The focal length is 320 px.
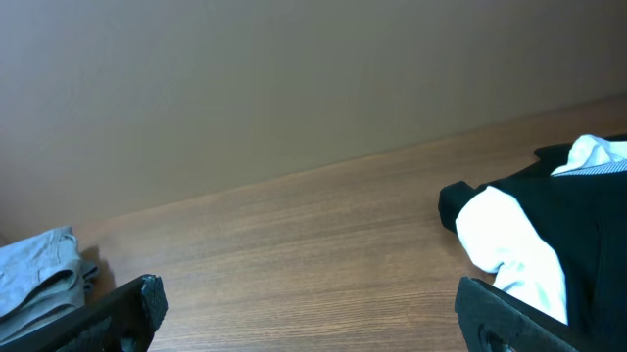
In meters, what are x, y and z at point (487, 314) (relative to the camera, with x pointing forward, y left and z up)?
(0.080, -0.045, -0.036)

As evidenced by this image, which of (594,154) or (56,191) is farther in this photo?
(56,191)

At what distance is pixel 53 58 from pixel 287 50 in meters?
0.443

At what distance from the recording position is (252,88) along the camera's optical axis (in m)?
0.578

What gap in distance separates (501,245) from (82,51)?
71.8cm

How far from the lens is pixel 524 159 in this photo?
0.448m

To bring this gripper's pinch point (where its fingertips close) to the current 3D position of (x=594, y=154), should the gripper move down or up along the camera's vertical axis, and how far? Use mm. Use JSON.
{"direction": "up", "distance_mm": 58}

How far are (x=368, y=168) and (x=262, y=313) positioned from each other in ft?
1.048

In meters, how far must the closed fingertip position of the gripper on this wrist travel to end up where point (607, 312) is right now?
0.261

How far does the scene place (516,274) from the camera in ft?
0.848

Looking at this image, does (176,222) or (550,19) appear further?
(176,222)

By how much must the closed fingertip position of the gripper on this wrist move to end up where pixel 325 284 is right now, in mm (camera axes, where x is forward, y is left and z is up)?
(261, -17, -88)

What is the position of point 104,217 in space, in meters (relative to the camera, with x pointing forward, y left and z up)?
(0.781, 0.511, -0.106)

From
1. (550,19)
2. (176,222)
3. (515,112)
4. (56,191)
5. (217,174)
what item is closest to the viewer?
(550,19)

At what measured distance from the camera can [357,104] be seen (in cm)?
57.2

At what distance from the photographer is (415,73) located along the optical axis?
0.535 metres

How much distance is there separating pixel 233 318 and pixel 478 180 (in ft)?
1.190

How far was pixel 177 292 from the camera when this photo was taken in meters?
0.427

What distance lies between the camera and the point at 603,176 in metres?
0.343

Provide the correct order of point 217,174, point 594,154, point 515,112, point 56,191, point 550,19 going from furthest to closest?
1. point 56,191
2. point 217,174
3. point 515,112
4. point 550,19
5. point 594,154

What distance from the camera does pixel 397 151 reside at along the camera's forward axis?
1.953ft

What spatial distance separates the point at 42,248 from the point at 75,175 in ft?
0.867

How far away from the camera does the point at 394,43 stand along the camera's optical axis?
1.688 ft

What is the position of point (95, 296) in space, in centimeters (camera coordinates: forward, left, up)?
(48.0, 32.8, -18.6)

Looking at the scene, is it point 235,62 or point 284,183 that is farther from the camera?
point 284,183

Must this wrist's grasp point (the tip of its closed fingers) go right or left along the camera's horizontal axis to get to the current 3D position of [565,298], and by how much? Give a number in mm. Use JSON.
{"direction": "right", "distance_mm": 189}

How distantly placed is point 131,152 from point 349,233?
1.693 feet
